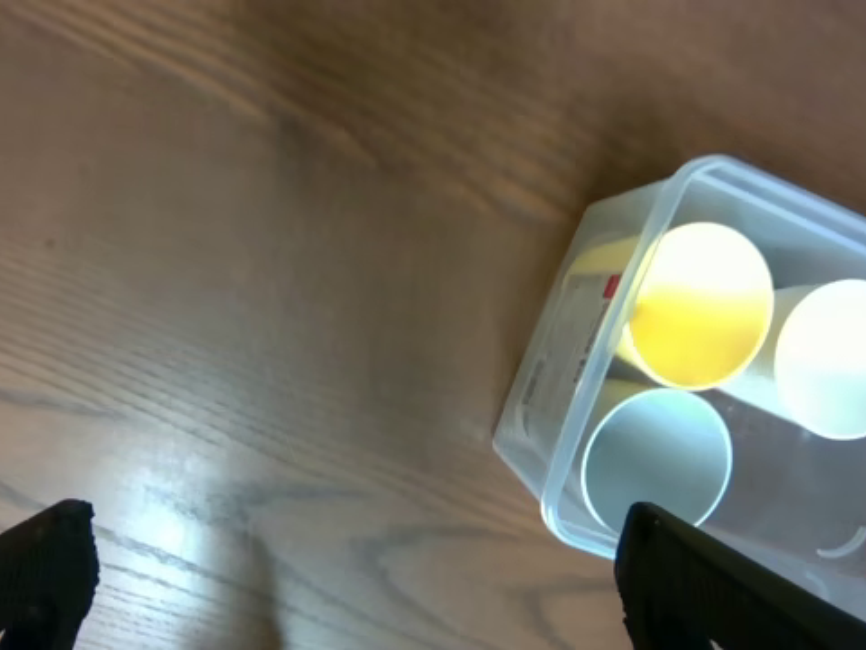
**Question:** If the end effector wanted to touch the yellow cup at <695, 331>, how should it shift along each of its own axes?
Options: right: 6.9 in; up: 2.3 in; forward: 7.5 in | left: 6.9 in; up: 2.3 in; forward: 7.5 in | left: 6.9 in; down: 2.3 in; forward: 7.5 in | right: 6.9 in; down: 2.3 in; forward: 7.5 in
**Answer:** right: 6.9 in; down: 2.3 in; forward: 7.5 in

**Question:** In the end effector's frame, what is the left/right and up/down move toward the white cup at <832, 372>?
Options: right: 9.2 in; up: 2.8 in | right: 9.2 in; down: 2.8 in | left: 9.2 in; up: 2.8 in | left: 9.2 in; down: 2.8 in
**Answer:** right: 9.2 in; down: 2.8 in

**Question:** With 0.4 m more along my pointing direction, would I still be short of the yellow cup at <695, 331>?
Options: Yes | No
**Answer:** No

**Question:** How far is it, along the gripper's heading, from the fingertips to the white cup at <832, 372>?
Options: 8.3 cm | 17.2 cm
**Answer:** 17.2 cm

